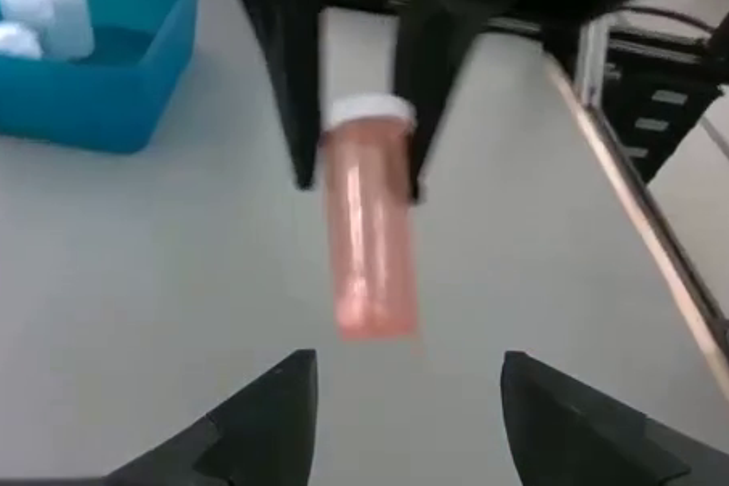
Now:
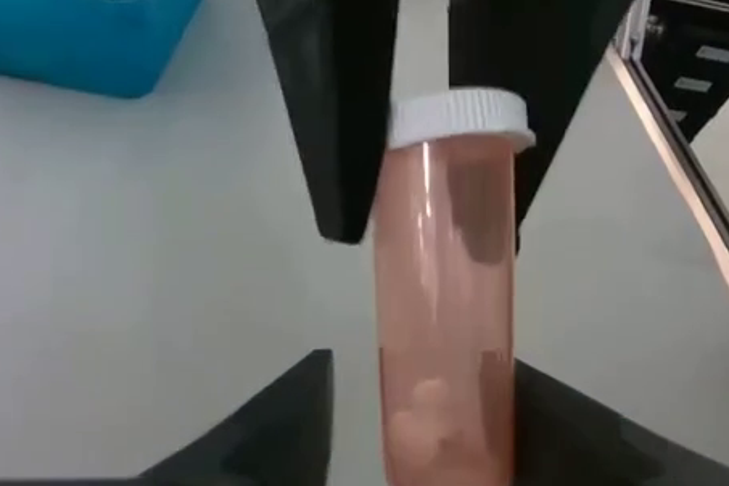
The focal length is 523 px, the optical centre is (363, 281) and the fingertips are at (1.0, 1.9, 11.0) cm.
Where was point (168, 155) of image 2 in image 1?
[162, 205]
